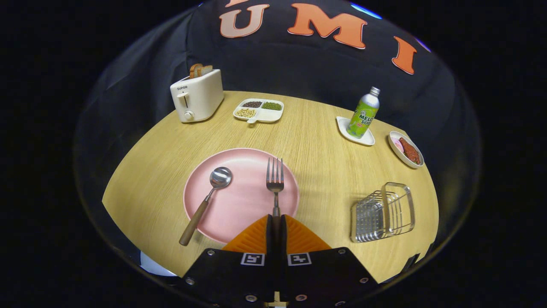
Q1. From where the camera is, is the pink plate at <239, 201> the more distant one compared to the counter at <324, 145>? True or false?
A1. False

